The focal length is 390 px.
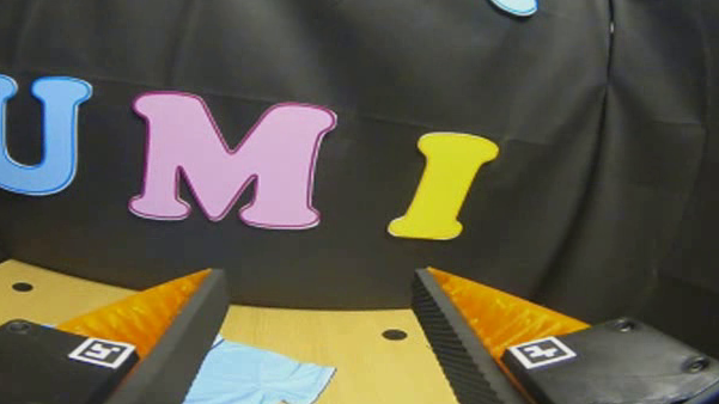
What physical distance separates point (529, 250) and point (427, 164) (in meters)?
0.395

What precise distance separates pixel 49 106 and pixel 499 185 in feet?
3.138

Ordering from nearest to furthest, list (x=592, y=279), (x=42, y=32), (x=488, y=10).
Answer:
(x=42, y=32), (x=488, y=10), (x=592, y=279)

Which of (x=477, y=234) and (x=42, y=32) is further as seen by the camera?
(x=477, y=234)

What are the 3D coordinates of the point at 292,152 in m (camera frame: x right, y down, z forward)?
(-0.121, -0.101, 0.680)

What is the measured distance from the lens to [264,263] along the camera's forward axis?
2.484 feet

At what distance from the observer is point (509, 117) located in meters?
0.761

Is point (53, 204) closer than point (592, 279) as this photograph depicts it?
Yes

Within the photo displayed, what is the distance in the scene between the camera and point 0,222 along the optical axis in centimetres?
57.7

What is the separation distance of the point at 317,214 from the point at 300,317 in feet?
1.025

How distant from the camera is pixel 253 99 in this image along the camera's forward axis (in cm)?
64.0

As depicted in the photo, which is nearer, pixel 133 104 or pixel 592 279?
pixel 133 104

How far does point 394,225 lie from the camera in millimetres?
774

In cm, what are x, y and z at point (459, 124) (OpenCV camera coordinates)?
(20.6, -16.9, 74.0)

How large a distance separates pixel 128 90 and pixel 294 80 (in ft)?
1.041

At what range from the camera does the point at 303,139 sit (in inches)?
26.70

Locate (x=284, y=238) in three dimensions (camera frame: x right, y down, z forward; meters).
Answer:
(-0.146, 0.085, 0.743)

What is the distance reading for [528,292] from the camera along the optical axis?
36.85 inches

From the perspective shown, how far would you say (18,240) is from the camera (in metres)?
0.609

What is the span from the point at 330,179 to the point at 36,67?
655 mm

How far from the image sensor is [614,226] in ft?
2.799

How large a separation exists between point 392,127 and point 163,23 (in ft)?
1.624

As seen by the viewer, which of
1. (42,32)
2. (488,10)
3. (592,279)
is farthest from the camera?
(592,279)
